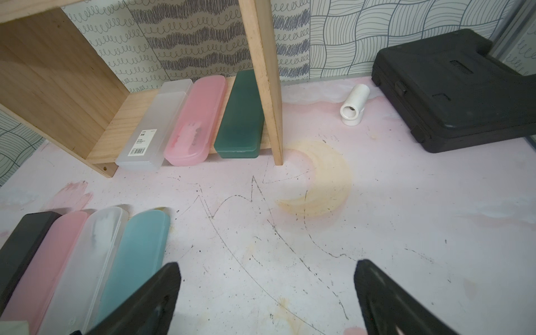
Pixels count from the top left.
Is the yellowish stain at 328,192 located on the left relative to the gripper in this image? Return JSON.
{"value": false}
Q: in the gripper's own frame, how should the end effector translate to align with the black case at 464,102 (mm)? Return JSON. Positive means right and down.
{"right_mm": 301, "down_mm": -38}
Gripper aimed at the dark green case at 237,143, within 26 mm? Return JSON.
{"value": false}
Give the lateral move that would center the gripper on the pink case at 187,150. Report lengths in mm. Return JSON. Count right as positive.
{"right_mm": -131}
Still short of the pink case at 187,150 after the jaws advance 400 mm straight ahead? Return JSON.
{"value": false}
